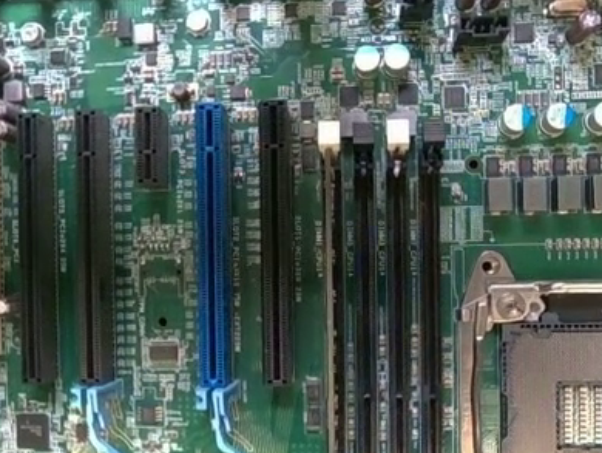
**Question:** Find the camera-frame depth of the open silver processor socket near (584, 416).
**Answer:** roughly 186 mm

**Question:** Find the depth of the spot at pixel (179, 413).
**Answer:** roughly 199 mm

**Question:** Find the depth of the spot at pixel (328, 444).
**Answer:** roughly 190 mm

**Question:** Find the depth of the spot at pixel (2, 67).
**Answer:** roughly 209 mm

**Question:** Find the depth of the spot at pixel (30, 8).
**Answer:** roughly 215 mm

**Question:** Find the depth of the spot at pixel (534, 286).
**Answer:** roughly 188 mm

